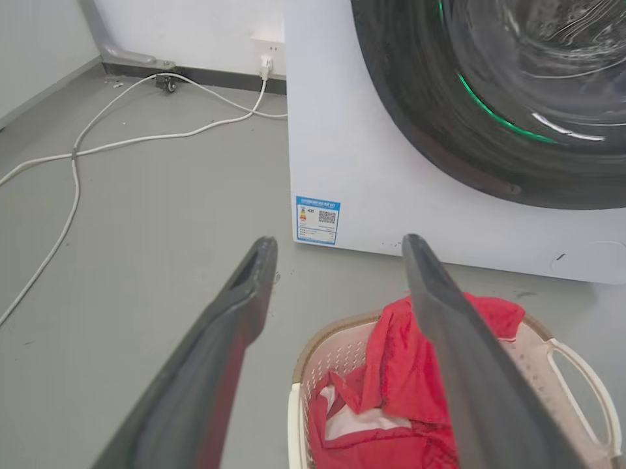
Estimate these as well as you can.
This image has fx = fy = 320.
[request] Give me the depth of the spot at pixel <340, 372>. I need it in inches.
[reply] 16.4 inches
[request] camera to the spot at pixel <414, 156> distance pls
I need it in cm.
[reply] 39.8 centimetres
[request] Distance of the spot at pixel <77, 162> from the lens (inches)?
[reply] 32.5 inches
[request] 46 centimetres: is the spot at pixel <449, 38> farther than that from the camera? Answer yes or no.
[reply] no
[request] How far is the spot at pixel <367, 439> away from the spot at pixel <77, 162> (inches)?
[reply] 35.0 inches
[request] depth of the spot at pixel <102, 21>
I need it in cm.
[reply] 97.9 centimetres
